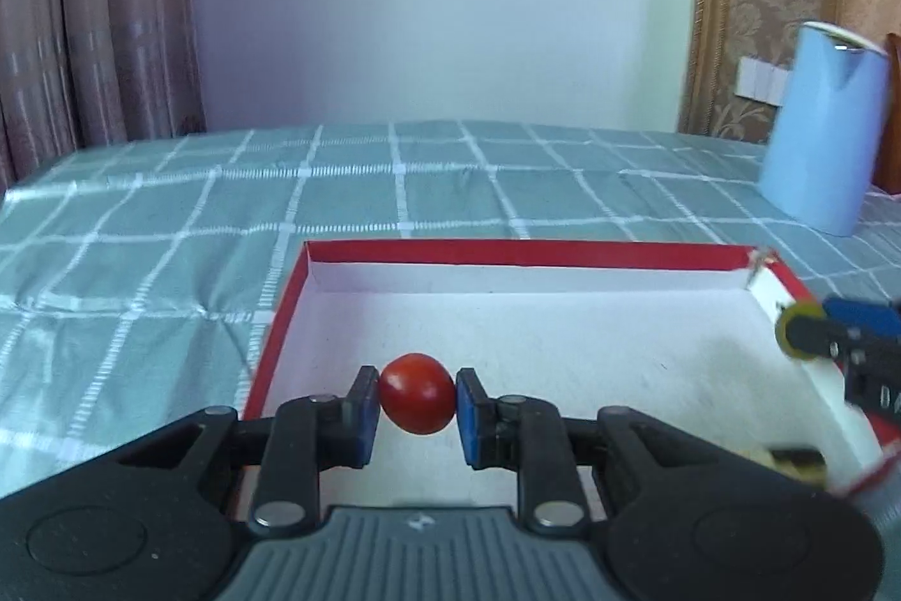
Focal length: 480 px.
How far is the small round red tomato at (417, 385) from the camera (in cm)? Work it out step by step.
Physical size: about 2.5 cm
Edge pixels: (417, 353), (417, 435)
Size in pixels = 435 - 353 = 82 px
Depth = focal length * physical size / size in pixels = 480 * 2.5 / 82 = 14.6 cm
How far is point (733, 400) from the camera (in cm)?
21.1
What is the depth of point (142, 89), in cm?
98.0
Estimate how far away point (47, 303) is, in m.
0.261
